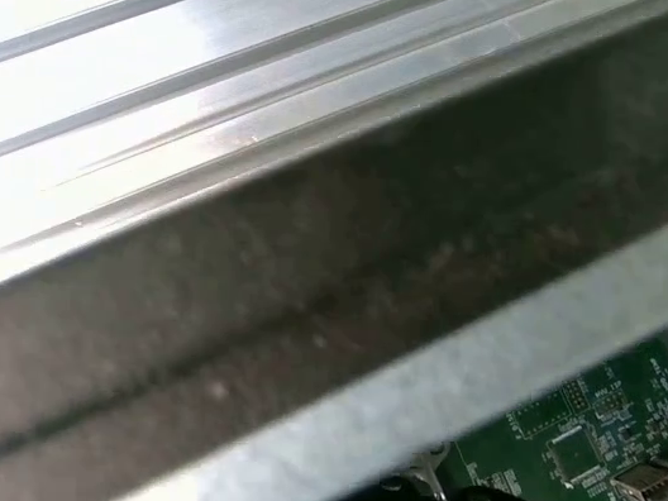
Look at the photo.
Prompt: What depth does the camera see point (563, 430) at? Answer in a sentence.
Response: From where the picture was taken, point (563, 430) is about 18.3 cm away.

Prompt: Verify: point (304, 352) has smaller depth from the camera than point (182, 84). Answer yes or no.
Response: Yes

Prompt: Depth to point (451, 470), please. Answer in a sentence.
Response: The z-distance from the camera to point (451, 470) is 17.5 cm.

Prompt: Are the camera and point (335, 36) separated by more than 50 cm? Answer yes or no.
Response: No

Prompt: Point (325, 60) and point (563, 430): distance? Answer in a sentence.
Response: In the real scene, point (325, 60) and point (563, 430) are separated by 17.3 cm, point to point.

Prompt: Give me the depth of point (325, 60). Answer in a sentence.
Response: The camera sees point (325, 60) at a depth of 21.3 cm.

